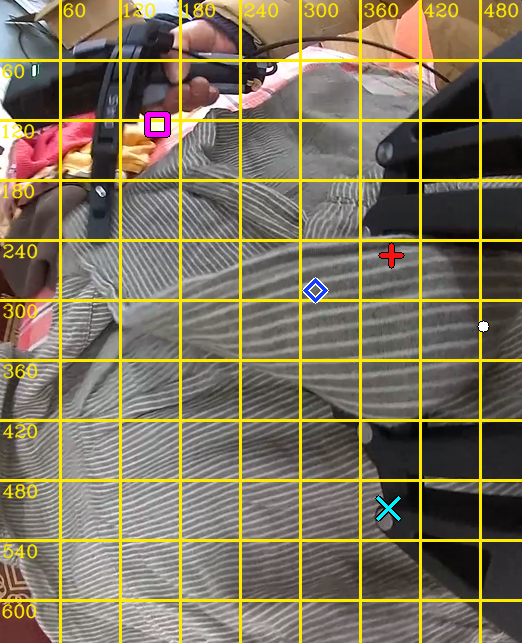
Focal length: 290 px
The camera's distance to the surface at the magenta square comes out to 0.365 m.
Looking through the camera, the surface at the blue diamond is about 0.081 m away.
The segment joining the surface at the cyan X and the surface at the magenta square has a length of 0.516 m.
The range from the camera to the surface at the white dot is 0.064 m.
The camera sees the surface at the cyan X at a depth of 0.071 m.
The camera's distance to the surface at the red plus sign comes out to 0.071 m.
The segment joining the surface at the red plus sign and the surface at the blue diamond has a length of 0.024 m.
